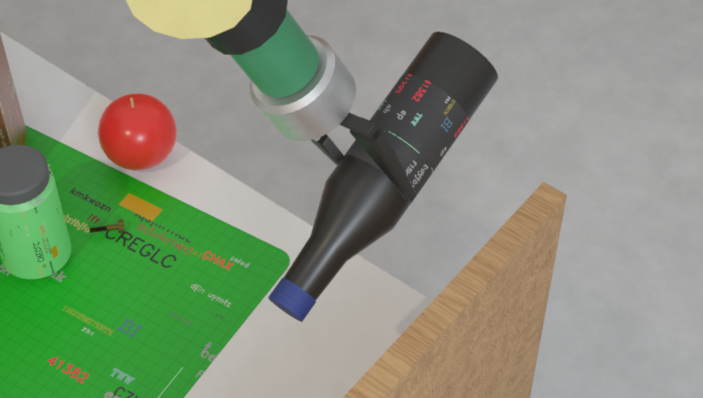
front-most of the jar @ (31, 215), the bottle @ (365, 187): the bottle
dist the bottle @ (365, 187) to the jar @ (31, 215): 0.308 metres
the bolt @ (109, 227) depth value: 1.203 metres
the spot at (346, 253)/the spot at (7, 263) closer to camera: the spot at (346, 253)
far object the spot at (30, 164) vs the spot at (185, 139): the spot at (185, 139)
the spot at (49, 326) depth from viewpoint: 1.144 metres
